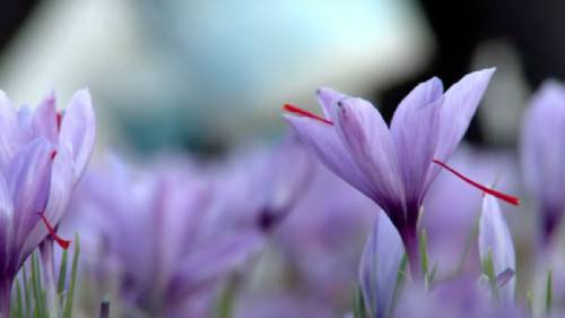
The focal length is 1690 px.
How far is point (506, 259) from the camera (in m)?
0.523
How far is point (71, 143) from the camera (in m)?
0.509
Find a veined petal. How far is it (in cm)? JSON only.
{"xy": [417, 136], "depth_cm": 49.7}
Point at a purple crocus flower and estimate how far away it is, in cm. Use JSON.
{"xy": [396, 146], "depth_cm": 50.4}
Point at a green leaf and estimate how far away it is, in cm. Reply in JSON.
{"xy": [490, 274], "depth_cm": 49.6}
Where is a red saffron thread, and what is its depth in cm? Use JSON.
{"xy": [480, 186], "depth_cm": 51.4}
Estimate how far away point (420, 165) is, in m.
0.503
